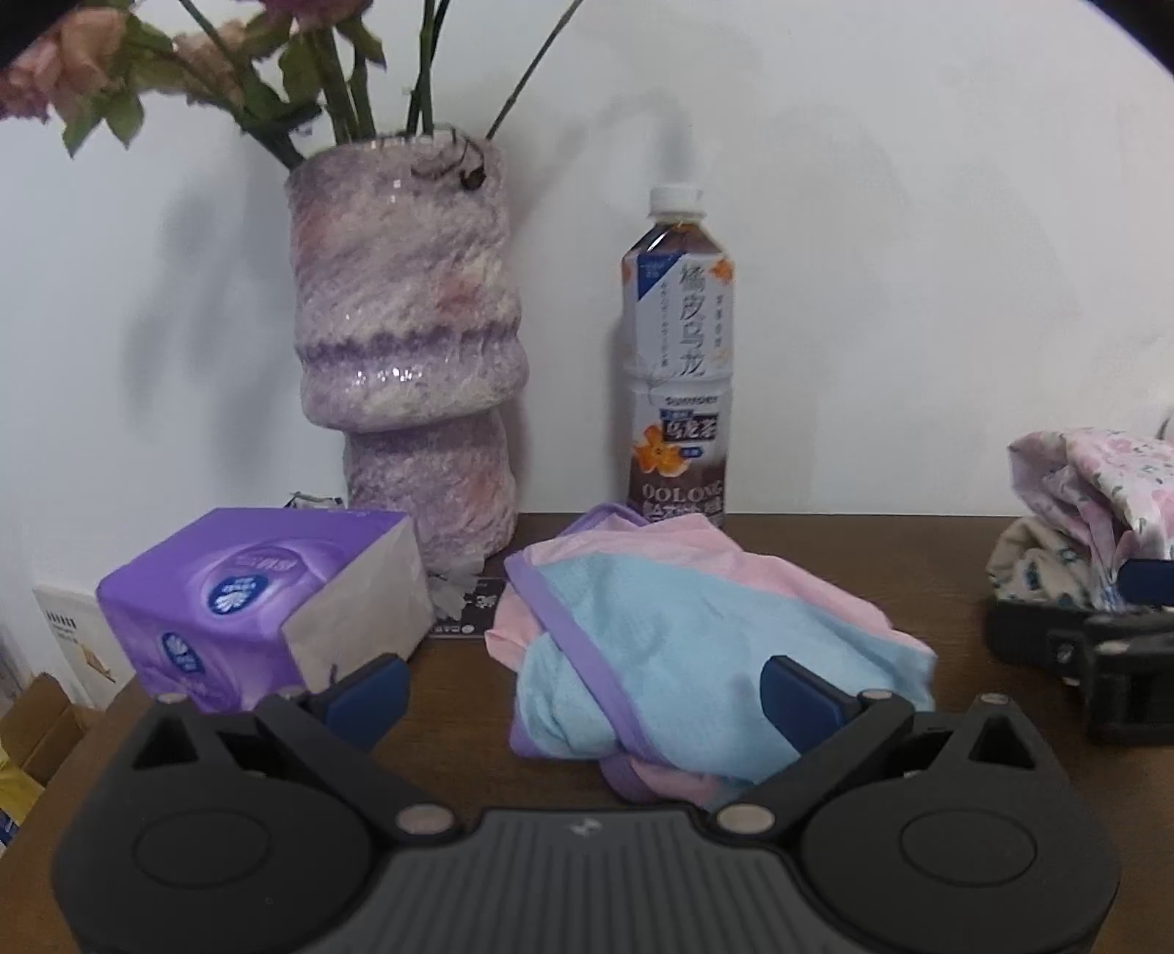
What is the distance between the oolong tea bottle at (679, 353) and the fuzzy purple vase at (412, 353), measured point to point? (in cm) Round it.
14 centimeters

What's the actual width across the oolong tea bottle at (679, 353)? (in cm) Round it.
6 centimeters

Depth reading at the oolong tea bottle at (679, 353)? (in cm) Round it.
28 centimeters

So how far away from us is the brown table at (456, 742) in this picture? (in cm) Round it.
20 centimeters

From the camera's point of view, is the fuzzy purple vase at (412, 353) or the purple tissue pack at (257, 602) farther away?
the fuzzy purple vase

